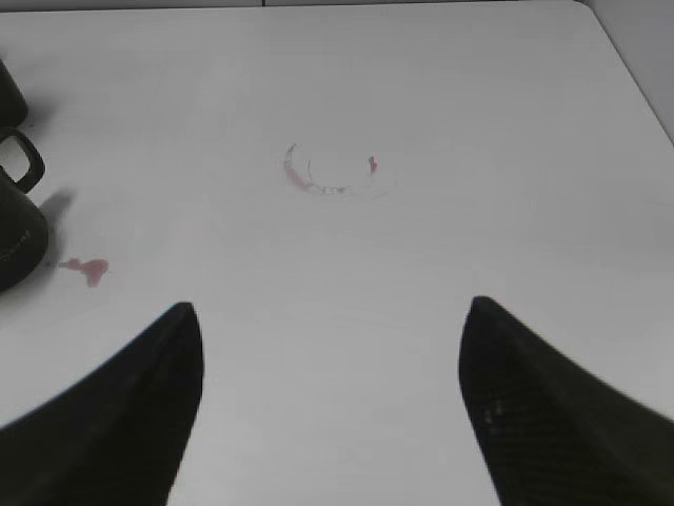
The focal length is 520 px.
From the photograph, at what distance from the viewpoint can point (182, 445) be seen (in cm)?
10.8

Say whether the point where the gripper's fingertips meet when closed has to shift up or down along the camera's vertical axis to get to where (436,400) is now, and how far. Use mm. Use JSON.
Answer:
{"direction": "down", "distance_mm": 79}

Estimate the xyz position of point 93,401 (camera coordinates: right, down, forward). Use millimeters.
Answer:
(-37, 25, 79)

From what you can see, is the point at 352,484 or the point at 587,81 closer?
the point at 352,484

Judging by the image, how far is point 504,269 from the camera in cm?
38.5

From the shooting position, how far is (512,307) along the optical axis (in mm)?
366

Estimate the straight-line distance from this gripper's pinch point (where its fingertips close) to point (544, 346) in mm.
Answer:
47

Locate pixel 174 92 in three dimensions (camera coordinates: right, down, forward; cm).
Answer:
(-16.6, -14.3, 52.3)

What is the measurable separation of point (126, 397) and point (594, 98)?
1.738 ft

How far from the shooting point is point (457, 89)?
51.9 centimetres

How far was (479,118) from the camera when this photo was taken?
1.606 feet

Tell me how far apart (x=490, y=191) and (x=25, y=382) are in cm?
36.8

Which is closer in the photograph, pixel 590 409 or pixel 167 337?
pixel 590 409

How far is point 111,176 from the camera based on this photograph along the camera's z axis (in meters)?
0.452

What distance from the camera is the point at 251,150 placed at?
469 millimetres

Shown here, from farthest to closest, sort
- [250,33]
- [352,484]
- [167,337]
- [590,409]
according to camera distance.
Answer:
[250,33] > [352,484] > [167,337] > [590,409]

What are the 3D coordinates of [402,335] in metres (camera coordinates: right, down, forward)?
(0.044, 0.070, 0.354)

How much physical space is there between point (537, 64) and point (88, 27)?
0.500 meters

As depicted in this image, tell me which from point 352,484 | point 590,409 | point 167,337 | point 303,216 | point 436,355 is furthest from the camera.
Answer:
point 303,216

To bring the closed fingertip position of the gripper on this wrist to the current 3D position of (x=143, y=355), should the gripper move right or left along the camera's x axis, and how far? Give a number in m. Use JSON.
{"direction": "left", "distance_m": 0.034}

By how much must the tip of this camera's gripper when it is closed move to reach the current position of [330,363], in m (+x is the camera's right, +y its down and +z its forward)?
(-0.005, 0.060, 0.222)

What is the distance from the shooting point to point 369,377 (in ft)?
1.103

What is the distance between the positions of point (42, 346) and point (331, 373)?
7.78 inches

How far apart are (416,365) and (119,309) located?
8.35 inches

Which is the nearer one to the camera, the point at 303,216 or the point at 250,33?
the point at 303,216

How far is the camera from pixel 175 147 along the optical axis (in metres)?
0.474

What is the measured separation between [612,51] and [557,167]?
0.197 m
